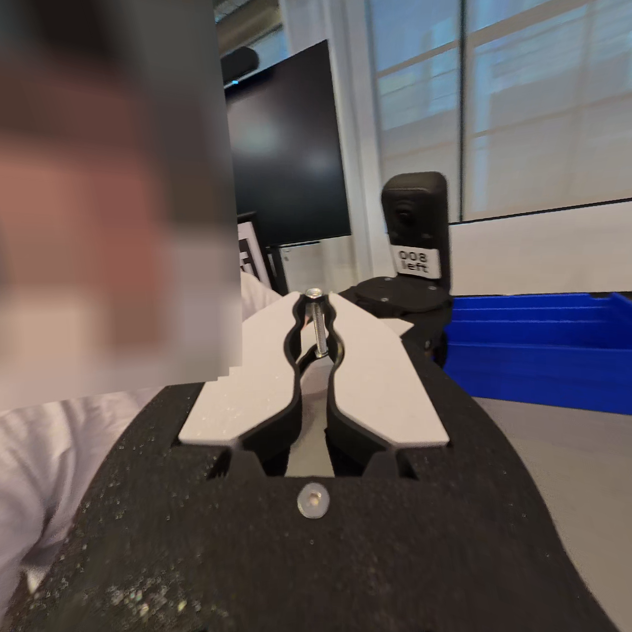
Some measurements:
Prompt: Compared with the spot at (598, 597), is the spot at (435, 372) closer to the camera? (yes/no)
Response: Yes.

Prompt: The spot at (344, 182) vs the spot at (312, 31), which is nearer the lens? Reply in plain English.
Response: Between the spot at (312, 31) and the spot at (344, 182), the nearer to the camera turns out to be the spot at (344, 182).

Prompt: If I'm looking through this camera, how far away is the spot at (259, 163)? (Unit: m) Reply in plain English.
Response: The distance between the lens and the spot at (259, 163) is 1.69 m.

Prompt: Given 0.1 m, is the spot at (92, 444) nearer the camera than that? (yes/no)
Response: No.

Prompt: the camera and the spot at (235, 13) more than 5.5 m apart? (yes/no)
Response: No.

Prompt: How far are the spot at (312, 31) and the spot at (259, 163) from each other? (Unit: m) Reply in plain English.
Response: Between the spot at (312, 31) and the spot at (259, 163), the distance is 1.51 m.

